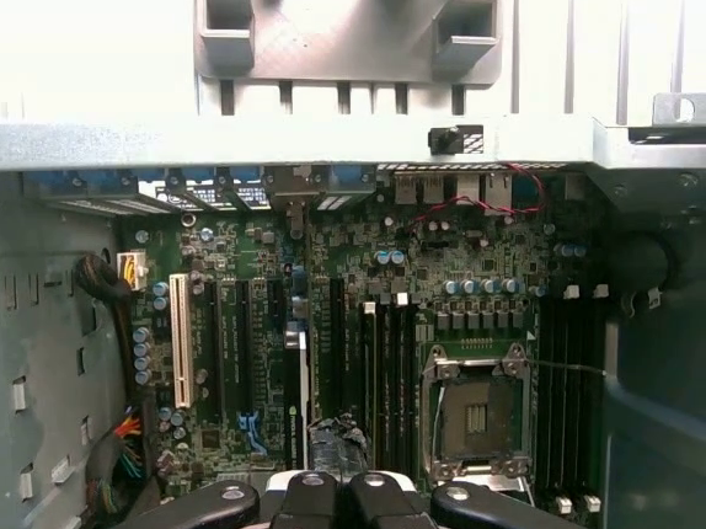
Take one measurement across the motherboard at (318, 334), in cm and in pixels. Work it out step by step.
Physical size ≈ 27.7 cm
Endpoints: (133, 340), (545, 327)
Size in pixels = √((545 - 133)² + (340 - 327)²) = 412 px
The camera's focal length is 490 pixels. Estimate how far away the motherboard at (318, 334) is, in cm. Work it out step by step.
Depth = focal length · physical size / size in pixels = 490 · 27.7 / 412 = 32.9 cm
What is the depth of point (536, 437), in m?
0.338
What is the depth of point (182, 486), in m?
0.329
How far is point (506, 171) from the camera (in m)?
0.291
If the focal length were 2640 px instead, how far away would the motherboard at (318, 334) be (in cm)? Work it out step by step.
Depth = focal length · physical size / size in pixels = 2640 · 27.7 / 412 = 177.5 cm
